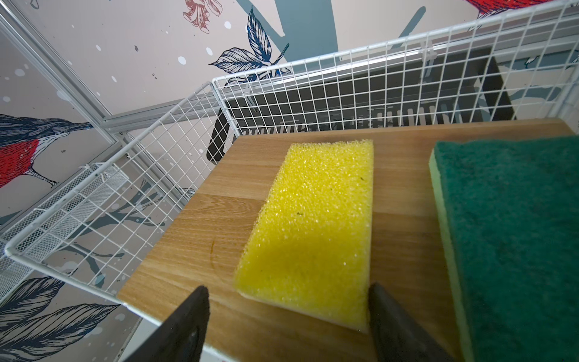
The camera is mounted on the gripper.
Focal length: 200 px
Side to side, the width of the yellow sponge at pixel (x=302, y=270) is about 7.0 centimeters.
The straight-line distance between the yellow sponge at pixel (x=302, y=270) and the shelved green sponge at pixel (x=507, y=186) is 11.1 centimeters.
The true length of the yellow sponge at pixel (x=302, y=270), not its pixel size, is 11.5 centimeters.
